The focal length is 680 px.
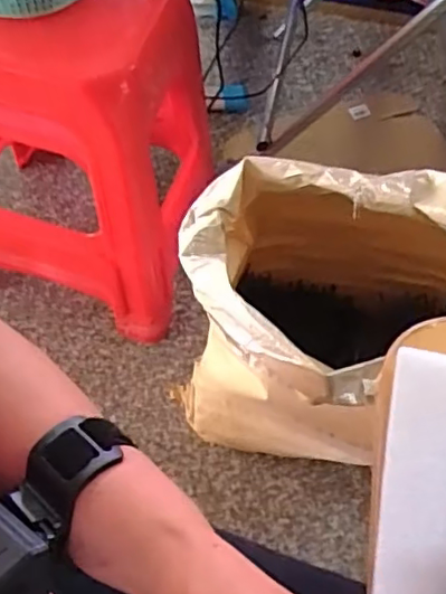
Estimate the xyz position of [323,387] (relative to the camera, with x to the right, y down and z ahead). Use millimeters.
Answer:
(90, 81, 610)

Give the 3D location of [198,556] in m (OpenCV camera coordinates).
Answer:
(-0.010, 0.103, 0.266)

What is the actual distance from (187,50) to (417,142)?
2.117 feet

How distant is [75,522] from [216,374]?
0.637 m

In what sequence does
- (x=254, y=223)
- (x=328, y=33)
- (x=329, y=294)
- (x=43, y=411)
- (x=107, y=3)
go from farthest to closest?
(x=328, y=33)
(x=329, y=294)
(x=254, y=223)
(x=107, y=3)
(x=43, y=411)

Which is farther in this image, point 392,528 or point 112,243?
point 112,243

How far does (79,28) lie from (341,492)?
780mm

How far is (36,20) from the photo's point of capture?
0.832 metres

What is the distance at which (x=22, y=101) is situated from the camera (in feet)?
2.719

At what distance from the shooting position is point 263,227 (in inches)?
38.77

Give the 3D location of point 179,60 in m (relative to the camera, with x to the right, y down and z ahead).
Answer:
(-0.067, -0.362, 1.039)

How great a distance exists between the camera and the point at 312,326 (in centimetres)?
114.7

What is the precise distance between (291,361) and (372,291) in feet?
1.558

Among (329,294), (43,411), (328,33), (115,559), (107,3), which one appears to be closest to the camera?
(115,559)

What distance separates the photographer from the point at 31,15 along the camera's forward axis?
2.728 feet

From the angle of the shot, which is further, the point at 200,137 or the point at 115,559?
the point at 200,137

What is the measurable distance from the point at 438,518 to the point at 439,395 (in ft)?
0.212

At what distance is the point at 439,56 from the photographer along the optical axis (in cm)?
153.6

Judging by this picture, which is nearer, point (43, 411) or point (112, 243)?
point (43, 411)

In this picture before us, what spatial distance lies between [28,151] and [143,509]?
1215 millimetres

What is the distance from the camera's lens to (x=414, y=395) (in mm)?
375

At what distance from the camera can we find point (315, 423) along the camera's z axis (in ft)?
2.787

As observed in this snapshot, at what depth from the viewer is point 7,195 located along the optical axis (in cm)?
135.0
